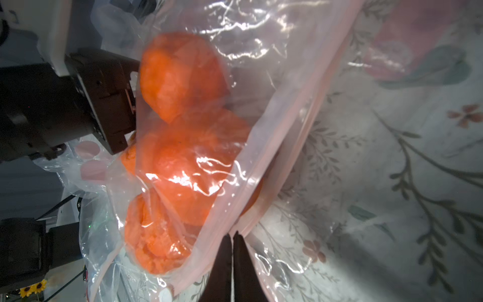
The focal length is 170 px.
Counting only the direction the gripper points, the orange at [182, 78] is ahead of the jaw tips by 5.3 centimeters.
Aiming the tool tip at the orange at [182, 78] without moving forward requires 3.5 centimeters left and 7.7 centimeters up.
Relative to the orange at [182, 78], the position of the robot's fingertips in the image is lower.
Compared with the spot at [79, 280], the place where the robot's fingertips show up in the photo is higher.
